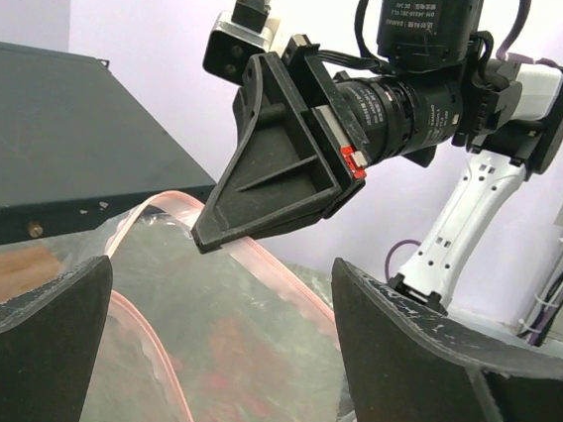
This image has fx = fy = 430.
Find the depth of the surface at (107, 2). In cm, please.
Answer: 80.1cm.
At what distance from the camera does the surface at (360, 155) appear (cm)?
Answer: I'd say 23.4cm.
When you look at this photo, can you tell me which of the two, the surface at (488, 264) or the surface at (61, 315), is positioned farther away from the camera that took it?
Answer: The surface at (488, 264) sits farther back.
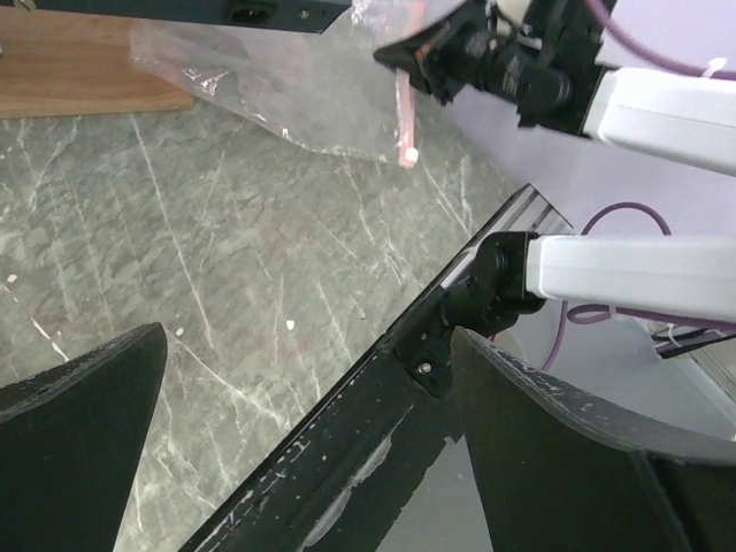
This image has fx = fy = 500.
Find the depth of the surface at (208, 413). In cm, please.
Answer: 41.5cm.
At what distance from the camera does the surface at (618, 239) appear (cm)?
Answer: I'd say 38.5cm.
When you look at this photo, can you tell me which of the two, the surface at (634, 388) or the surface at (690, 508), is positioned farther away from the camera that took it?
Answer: The surface at (634, 388) sits farther back.
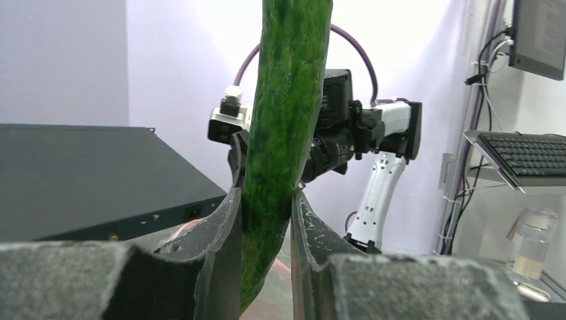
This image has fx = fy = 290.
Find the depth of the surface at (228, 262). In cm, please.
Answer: 8.8cm.
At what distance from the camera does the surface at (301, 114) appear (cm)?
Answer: I'd say 11.1cm.
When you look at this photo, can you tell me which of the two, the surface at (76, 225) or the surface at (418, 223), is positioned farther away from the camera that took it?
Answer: The surface at (418, 223) sits farther back.
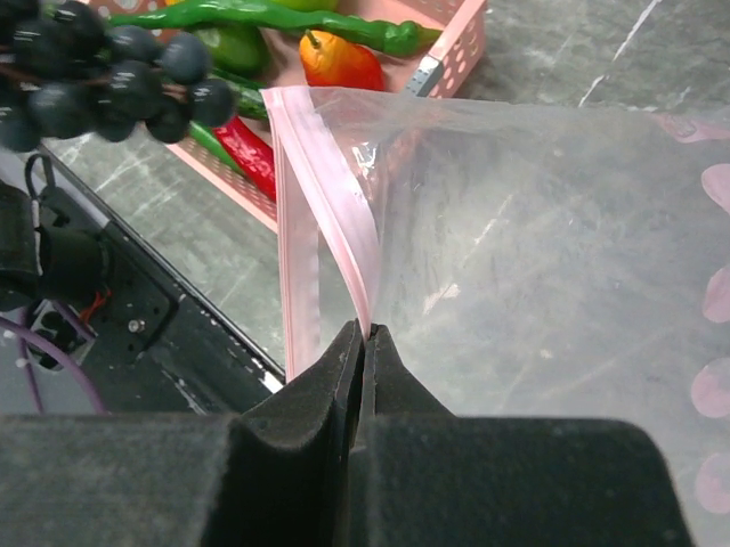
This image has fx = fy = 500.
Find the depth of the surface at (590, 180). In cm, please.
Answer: 33.7cm.
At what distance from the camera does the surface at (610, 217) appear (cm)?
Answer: I'd say 32.9cm.
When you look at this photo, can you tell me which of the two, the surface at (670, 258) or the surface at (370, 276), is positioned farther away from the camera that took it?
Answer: The surface at (670, 258) sits farther back.
